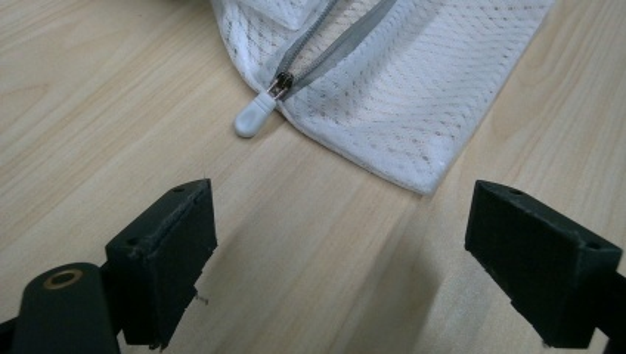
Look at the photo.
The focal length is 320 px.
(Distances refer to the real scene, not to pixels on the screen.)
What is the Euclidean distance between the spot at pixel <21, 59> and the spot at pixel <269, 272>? 5.6 inches.
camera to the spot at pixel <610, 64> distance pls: 6.5 inches.
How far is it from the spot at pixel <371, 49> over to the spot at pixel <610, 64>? 5.0 inches.
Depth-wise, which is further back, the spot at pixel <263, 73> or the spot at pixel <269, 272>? The spot at pixel <263, 73>.
